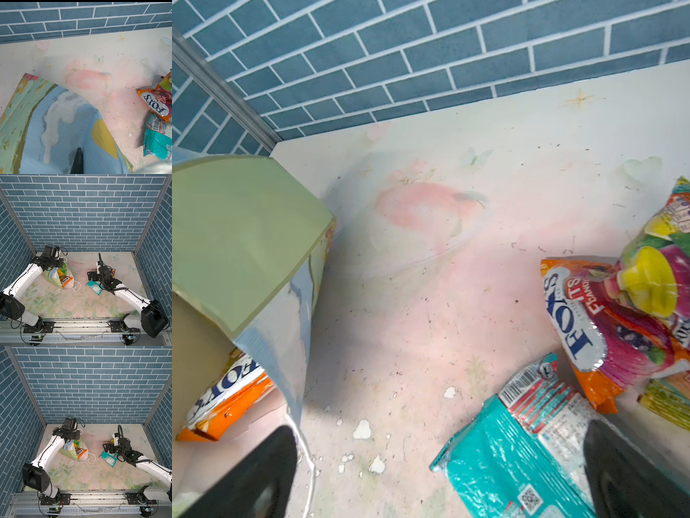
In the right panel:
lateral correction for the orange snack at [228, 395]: 0.171m to the left.
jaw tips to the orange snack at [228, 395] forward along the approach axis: 0.114m.
